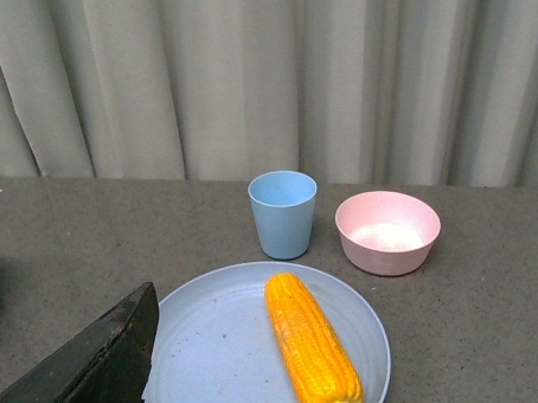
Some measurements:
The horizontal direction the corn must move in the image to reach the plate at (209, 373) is left.
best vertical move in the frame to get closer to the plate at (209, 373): down
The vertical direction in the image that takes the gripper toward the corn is down.
